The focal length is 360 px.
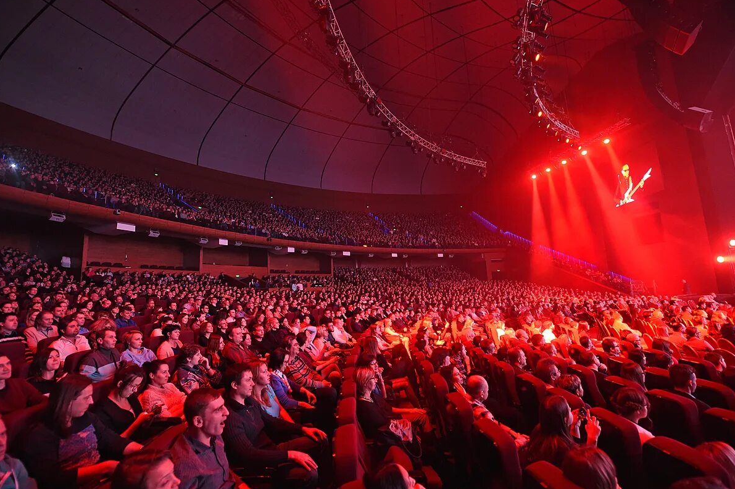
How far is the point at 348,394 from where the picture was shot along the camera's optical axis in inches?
123

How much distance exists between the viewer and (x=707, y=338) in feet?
20.7

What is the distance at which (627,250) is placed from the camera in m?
17.6

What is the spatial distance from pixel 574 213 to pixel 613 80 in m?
7.70

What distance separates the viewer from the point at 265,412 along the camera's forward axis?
296 cm

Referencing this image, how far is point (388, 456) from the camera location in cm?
208

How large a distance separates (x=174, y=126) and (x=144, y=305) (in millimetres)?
9131

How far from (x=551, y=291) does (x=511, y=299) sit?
4889 mm

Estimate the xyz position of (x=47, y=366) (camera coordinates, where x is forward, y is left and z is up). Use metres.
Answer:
(3.05, 2.73, -1.04)

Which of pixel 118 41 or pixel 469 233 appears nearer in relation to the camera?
pixel 118 41

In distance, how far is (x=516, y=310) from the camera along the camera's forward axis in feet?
40.4

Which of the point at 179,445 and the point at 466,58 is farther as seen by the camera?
the point at 466,58

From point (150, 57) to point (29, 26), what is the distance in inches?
123

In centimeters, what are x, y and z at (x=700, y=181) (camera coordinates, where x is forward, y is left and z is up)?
(1366, -1228, 233)

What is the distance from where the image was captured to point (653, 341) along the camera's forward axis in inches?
190

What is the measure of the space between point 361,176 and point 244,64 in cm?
1208

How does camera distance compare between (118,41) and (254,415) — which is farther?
(118,41)

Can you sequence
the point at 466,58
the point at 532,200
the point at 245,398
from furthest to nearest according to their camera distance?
the point at 532,200 → the point at 466,58 → the point at 245,398

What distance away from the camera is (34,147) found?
45.5ft

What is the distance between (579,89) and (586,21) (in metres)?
4.99

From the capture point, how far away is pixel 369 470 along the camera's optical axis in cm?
239

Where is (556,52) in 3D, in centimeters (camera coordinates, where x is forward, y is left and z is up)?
(1429, -734, 742)

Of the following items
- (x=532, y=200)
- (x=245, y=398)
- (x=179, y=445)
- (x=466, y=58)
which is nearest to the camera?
(x=179, y=445)
